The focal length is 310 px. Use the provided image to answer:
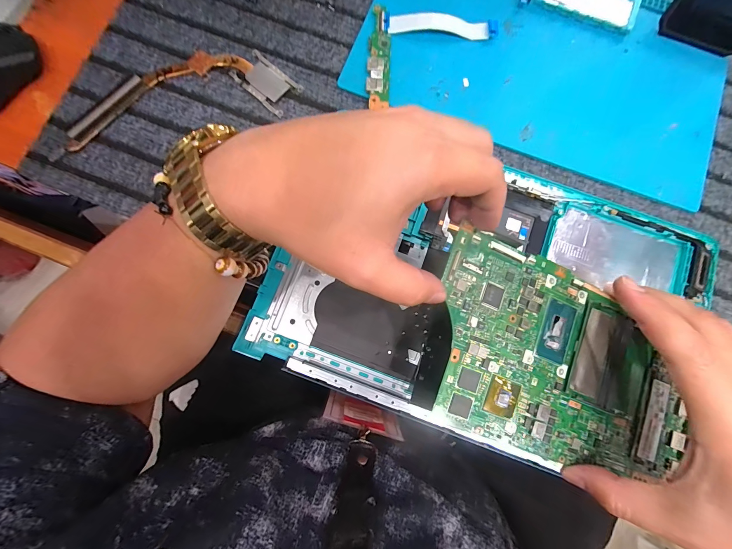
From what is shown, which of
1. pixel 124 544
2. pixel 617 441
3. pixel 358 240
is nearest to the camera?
pixel 358 240

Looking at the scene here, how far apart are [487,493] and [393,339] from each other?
238 mm

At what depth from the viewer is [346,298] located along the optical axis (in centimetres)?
26.0

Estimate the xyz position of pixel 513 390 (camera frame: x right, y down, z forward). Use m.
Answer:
(0.099, 0.078, 0.211)

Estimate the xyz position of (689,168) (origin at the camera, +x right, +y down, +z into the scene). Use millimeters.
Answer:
(300, -98, 291)

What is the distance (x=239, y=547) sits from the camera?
195 millimetres

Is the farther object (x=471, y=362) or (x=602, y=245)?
(x=602, y=245)

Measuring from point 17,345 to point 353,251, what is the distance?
23.4cm

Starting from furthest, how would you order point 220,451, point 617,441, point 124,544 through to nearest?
point 220,451, point 617,441, point 124,544

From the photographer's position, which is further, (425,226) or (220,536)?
(425,226)

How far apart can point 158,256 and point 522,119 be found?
0.317 meters

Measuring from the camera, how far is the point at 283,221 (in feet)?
0.492

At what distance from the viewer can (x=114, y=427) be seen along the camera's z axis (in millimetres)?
219

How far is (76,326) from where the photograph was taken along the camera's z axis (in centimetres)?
18.0

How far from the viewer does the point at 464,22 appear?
0.307 m

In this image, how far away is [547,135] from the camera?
293mm

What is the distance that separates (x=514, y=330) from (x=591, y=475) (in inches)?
4.13

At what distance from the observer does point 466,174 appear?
0.156 meters

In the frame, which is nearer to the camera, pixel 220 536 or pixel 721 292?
pixel 220 536

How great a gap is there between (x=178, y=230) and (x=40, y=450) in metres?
0.163

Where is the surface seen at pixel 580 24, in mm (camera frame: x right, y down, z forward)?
(213, -247, 310)

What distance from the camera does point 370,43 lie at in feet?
0.983

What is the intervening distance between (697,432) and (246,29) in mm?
463
